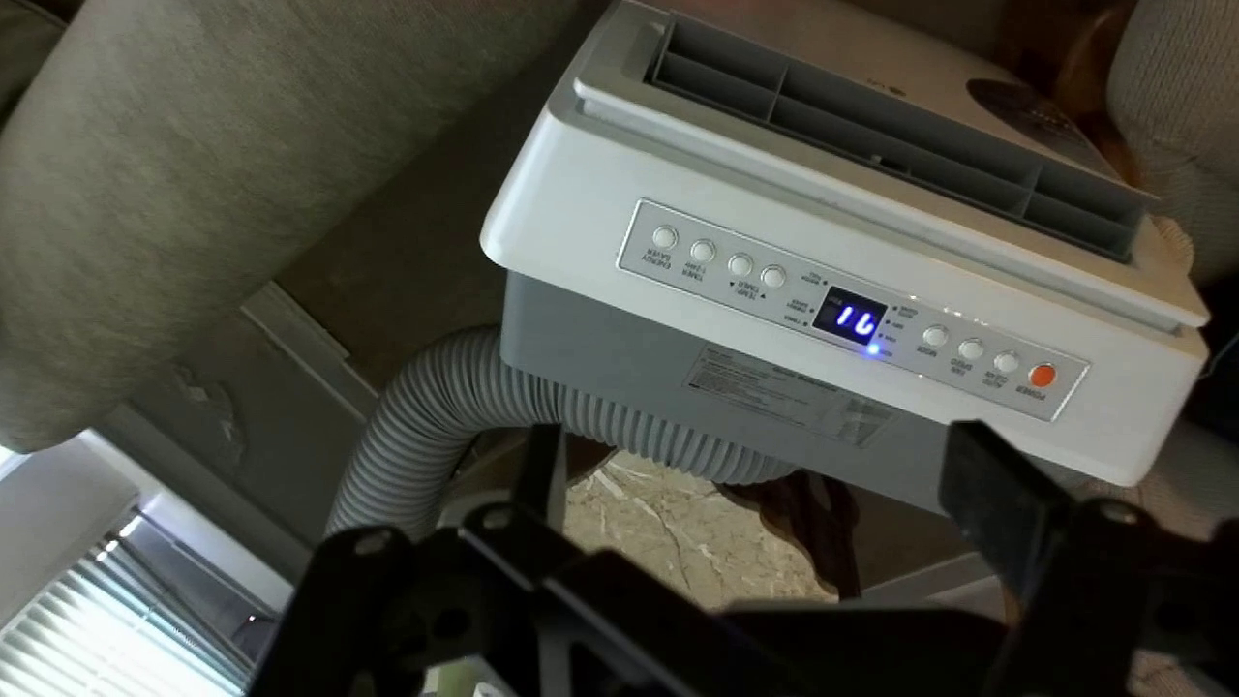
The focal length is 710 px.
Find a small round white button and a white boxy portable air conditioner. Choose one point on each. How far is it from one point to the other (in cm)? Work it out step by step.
Small round white button: at (971, 349), depth ≈ 46.0 cm
White boxy portable air conditioner: at (832, 232), depth ≈ 44.1 cm
Offset in the image plane ≈ 12.0 cm
Depth offset = 46.0 − 44.1 = 1.9 cm
Total distance = √(offset in the image plane² + depth offset²) = √(12.0² + 1.9²) = 12.1 cm
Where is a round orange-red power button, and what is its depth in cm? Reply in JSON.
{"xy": [1042, 375], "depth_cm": 46.6}
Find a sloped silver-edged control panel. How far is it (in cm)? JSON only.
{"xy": [910, 315], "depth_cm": 45.7}
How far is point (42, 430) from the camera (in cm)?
84.8
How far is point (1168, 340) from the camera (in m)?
0.460
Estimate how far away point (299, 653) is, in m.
0.085
